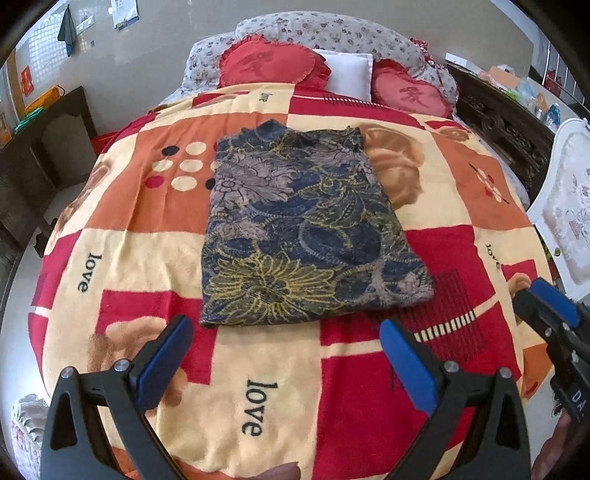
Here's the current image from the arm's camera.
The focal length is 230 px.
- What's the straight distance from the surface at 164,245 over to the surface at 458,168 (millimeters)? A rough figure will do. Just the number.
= 525
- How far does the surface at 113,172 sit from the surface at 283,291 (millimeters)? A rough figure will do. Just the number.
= 412
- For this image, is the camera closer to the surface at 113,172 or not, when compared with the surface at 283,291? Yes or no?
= no
